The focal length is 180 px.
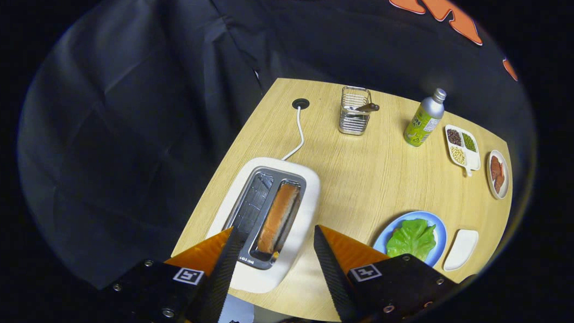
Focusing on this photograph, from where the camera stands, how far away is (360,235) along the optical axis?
32.1 centimetres

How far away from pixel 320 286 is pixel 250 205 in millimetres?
261

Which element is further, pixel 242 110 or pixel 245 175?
pixel 242 110

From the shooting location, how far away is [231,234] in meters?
0.129

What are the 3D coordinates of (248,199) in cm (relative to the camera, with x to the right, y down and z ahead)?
(-5.3, 6.1, 24.0)

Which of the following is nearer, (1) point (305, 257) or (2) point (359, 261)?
(2) point (359, 261)

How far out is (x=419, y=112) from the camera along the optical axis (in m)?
0.310

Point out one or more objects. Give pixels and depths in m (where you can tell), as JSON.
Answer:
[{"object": "small white tray", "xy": [461, 249]}, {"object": "blue plate", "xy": [438, 225]}, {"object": "wire holder", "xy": [355, 111]}, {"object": "white toaster", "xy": [298, 182], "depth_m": 0.226}, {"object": "wooden table", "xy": [374, 171], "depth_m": 0.387}, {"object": "green bottle", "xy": [425, 120], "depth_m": 0.299}]

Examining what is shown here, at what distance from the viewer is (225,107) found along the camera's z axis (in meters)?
0.763

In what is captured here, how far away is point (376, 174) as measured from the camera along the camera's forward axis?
1.254ft

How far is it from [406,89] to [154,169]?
987mm

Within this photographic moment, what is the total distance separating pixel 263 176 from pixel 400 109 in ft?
1.655

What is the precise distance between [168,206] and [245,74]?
0.756m

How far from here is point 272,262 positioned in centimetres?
17.5

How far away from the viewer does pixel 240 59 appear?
65.6 cm

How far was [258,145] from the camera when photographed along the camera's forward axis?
18.90 inches

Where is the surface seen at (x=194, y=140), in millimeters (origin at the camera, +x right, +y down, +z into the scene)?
(-383, -101, 665)

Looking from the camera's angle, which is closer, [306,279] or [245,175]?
[245,175]
